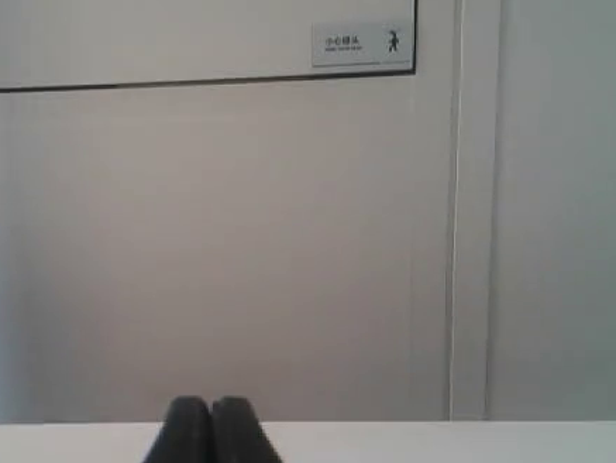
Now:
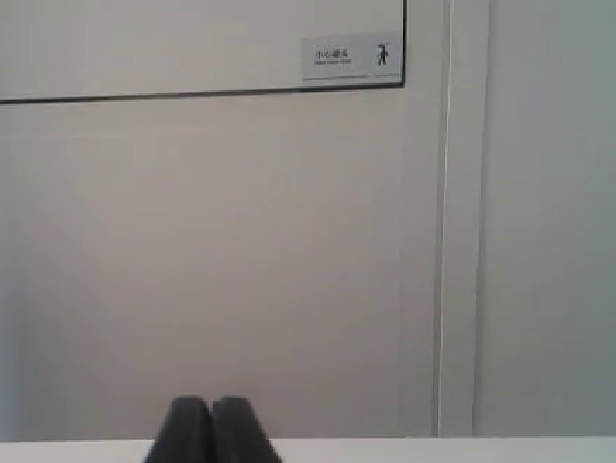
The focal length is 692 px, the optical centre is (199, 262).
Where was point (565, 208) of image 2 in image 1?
[579, 196]
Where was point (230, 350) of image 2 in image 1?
[239, 340]
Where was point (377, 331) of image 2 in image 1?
[386, 320]
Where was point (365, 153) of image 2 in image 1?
[376, 141]
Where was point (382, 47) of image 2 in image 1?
[393, 34]
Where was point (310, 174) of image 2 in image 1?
[320, 162]
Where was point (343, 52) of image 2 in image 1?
[353, 39]
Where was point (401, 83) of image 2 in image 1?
[412, 70]
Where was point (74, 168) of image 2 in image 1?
[82, 157]
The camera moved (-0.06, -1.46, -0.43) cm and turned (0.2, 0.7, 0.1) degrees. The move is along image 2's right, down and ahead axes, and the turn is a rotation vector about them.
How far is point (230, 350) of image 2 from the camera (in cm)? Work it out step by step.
Same point in image 1: (239, 340)
Lens distortion: small
With the camera's turn undone = (239, 340) rotated by (-0.2, -0.7, -0.1) degrees = (231, 342)
Shift in y = 342 - 350 = -8 px, too small to triangulate
Estimated depth ≈ 120.1 cm
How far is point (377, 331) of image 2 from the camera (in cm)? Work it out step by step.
Same point in image 1: (386, 320)
Lens distortion: small
With the camera's turn undone = (386, 320) rotated by (-0.2, -0.7, -0.1) degrees = (377, 322)
Shift in y = 322 - 331 = -9 px, too small to triangulate
Estimated depth ≈ 117.5 cm
